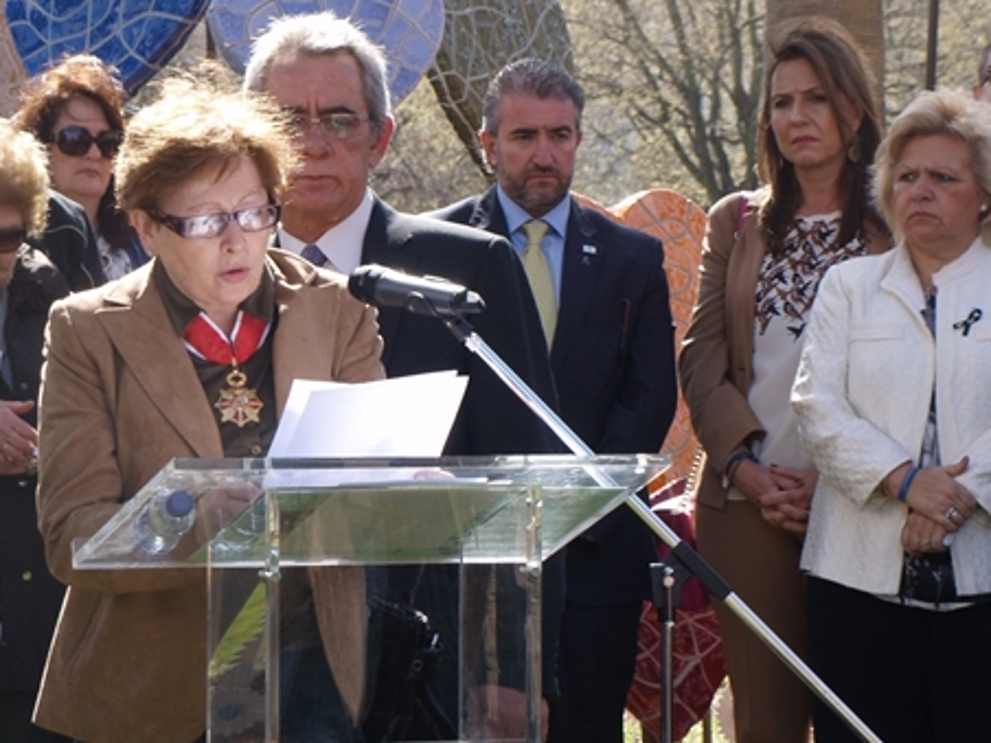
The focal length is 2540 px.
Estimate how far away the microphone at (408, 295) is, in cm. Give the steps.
Edges: (348, 281), (484, 310)
True size across the view ≈ 25.9 cm
Apparent size = √((484 − 348)² + (310 − 281)²) = 139 px
Distance = focal length × true size / apparent size = 2540 × 25.9 / 139 = 473.3 cm
